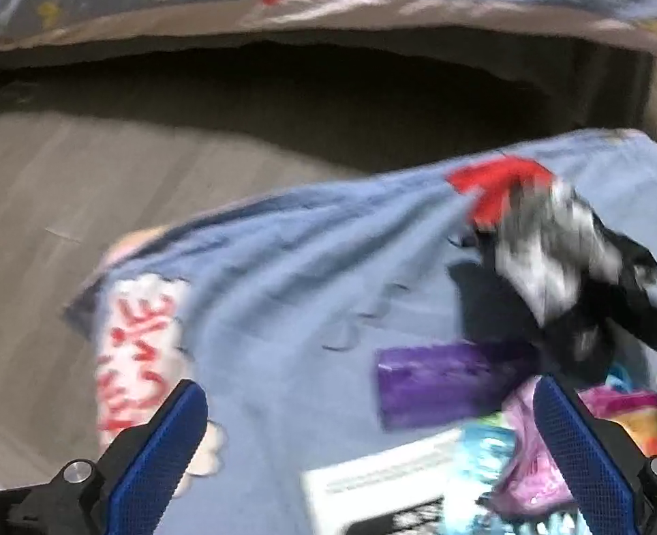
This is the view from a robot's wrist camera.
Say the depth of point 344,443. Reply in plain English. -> I'd say 209 millimeters.
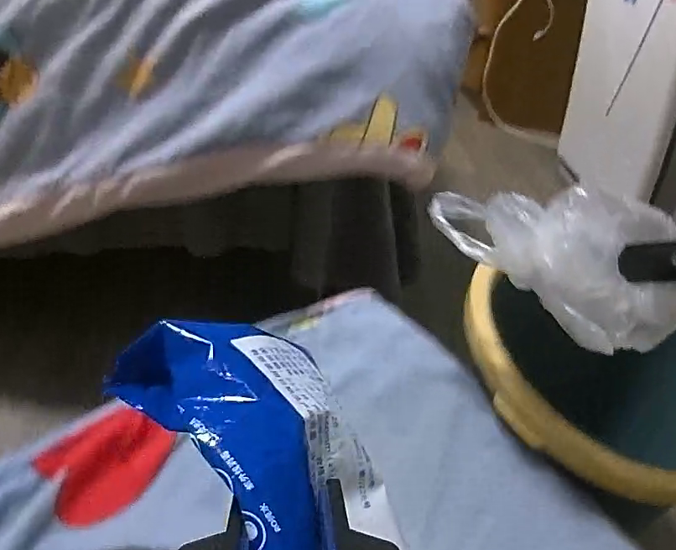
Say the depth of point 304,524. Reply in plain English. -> I'd say 100 millimeters.
